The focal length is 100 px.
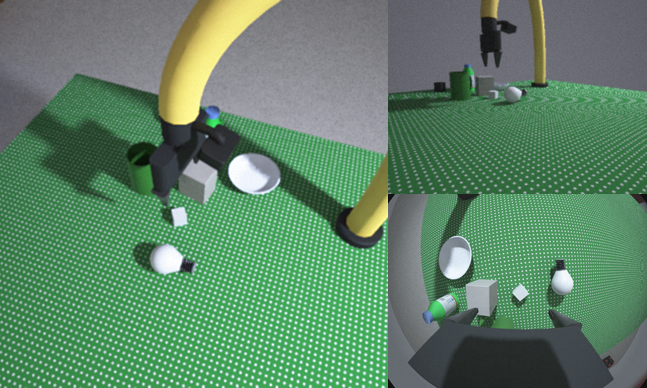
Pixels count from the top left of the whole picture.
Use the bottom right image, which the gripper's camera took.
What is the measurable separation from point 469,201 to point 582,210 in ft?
1.151

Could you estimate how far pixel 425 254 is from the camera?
220 mm

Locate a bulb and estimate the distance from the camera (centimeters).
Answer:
[561, 279], 19.2 centimeters

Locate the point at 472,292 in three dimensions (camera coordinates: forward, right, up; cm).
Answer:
(17.4, -8.6, -0.2)

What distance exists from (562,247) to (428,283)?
1.474ft

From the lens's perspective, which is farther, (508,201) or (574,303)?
(574,303)

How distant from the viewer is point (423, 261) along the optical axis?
8.92 inches

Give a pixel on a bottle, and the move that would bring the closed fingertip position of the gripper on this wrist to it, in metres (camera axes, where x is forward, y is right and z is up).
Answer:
[441, 308], offset (0.042, -0.175, -0.012)

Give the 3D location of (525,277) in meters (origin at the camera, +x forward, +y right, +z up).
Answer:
(0.240, 0.019, 0.033)

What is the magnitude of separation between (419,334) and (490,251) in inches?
113.24

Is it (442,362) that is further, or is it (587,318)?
(587,318)

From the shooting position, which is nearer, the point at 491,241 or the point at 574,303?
the point at 491,241

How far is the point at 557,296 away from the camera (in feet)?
0.825

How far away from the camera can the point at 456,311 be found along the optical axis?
0.271m

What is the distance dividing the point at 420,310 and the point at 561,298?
2.149 metres

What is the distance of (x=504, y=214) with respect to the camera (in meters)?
0.196

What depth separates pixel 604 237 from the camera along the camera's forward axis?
0.646 ft

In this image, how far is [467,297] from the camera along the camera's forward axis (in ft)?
0.581

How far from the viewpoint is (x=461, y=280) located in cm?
24.4

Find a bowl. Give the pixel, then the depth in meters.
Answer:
[455,257], 0.223 meters

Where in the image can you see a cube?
(520, 292)

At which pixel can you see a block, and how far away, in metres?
[482, 296], 0.176 metres
